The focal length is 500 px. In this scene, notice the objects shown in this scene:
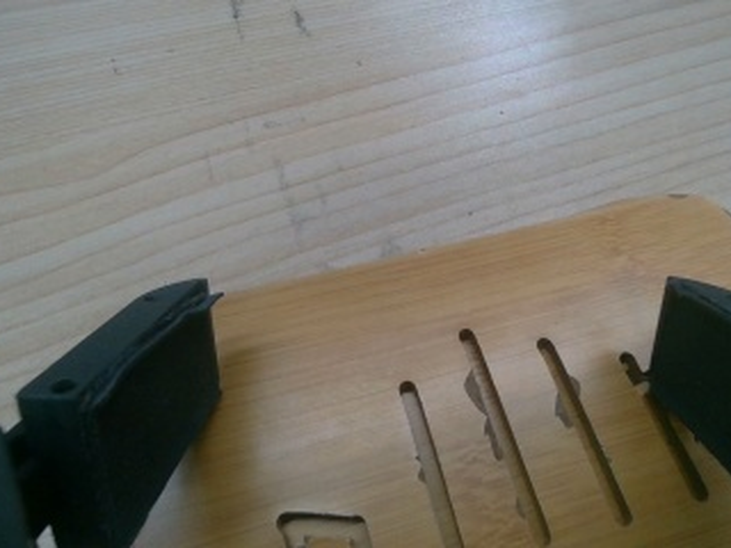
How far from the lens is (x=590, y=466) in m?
0.091

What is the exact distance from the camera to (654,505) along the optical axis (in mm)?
88

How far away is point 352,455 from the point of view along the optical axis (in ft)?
0.310

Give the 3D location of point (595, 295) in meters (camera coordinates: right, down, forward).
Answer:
(0.051, 0.005, 0.109)

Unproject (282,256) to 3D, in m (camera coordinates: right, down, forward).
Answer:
(-0.021, -0.004, 0.127)

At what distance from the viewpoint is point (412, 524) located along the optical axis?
0.088 metres

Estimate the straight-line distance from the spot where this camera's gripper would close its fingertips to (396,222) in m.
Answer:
0.028

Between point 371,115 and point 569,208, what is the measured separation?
64 mm

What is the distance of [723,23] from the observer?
0.168m

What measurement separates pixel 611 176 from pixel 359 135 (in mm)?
72

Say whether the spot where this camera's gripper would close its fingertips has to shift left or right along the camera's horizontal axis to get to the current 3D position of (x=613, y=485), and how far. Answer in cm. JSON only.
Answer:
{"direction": "right", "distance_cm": 3.3}

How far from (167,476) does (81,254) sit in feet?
0.257

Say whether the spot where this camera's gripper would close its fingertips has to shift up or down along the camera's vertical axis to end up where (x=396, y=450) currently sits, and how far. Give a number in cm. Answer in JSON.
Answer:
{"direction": "down", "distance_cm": 2.6}

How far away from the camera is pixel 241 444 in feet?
0.317

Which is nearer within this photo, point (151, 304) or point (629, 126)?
point (151, 304)

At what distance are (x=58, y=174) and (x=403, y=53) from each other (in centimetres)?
11.2

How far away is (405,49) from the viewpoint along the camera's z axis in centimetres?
16.6

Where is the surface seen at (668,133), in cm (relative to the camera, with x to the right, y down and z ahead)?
(9.0, -4.2, 14.3)

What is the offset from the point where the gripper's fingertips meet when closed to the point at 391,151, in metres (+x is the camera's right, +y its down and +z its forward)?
(-0.006, -0.043, 0.030)

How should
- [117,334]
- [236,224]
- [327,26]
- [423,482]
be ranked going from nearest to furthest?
[117,334] → [423,482] → [236,224] → [327,26]

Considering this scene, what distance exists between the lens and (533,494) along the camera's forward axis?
0.090 metres

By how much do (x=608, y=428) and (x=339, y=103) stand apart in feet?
0.379

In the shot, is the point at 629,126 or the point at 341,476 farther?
the point at 629,126

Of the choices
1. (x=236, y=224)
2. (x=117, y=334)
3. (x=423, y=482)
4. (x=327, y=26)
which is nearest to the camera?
(x=117, y=334)

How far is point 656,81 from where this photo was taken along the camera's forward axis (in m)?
0.155

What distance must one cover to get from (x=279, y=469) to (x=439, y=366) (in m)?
0.037

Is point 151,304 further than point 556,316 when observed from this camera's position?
No
